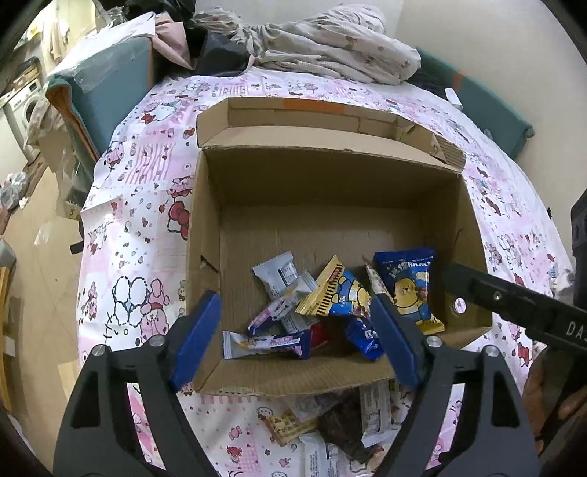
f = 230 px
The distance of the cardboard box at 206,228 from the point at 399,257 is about 20.8 cm.
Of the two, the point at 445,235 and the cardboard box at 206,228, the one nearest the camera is the cardboard box at 206,228.
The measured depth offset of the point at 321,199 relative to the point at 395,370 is 18.8 cm.
